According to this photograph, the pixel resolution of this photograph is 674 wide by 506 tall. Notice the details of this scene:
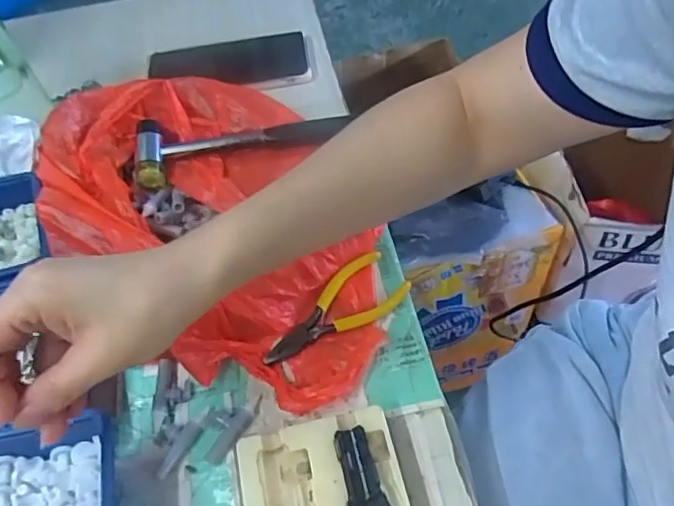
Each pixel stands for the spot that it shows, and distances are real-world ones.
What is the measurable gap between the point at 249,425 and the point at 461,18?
5.535ft

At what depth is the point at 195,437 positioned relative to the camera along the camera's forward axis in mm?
352

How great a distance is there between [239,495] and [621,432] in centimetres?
25.3

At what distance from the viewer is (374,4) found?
187.5 centimetres

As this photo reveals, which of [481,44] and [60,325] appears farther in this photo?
[481,44]

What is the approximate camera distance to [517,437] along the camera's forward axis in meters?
0.383

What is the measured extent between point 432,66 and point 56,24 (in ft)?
2.223

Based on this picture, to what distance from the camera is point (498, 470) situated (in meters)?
0.369

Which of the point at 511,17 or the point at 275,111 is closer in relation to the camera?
the point at 275,111

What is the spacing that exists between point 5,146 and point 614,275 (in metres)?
0.817

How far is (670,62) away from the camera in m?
0.245

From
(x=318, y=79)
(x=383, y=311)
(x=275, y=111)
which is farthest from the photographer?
(x=318, y=79)

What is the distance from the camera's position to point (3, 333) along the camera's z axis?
0.249 metres

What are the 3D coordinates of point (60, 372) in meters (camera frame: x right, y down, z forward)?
(-0.128, 0.055, 0.261)

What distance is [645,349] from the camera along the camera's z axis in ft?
1.279

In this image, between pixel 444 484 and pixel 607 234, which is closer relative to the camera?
pixel 444 484

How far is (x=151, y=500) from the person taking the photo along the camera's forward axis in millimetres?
335

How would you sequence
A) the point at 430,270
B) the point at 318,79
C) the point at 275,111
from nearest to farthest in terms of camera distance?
the point at 275,111 → the point at 318,79 → the point at 430,270

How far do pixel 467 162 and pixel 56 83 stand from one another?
52.9cm

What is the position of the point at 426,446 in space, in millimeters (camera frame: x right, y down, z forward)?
(55, 119, 345)

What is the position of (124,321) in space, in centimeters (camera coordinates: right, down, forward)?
(-9.8, 3.2, 26.0)

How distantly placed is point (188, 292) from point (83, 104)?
279mm

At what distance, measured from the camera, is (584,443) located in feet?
1.228
